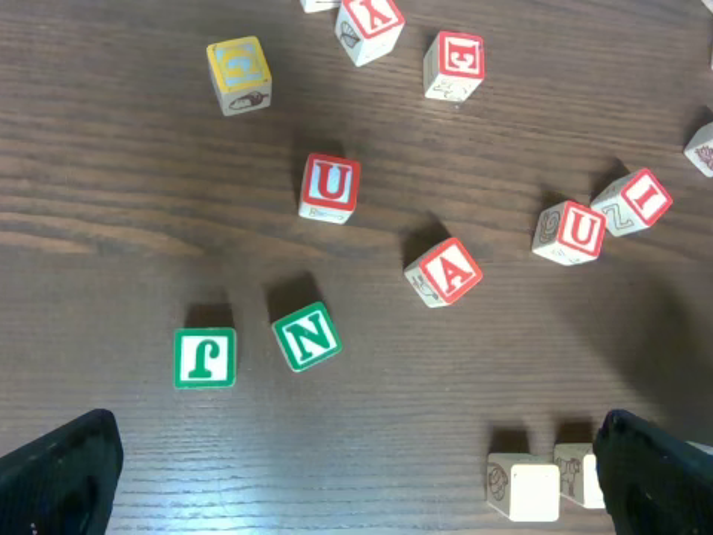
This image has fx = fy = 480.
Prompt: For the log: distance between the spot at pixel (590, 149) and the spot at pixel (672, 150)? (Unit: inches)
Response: About 2.8 inches apart.

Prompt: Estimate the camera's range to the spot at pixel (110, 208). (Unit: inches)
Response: I'd say 11.0 inches.

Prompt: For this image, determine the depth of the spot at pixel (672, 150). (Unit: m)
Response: It's about 0.363 metres away.

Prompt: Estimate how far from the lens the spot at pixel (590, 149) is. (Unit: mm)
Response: Maybe 349 millimetres.

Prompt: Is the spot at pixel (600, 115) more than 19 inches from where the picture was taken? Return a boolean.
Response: False

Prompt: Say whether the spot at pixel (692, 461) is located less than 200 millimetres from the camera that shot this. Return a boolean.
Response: True

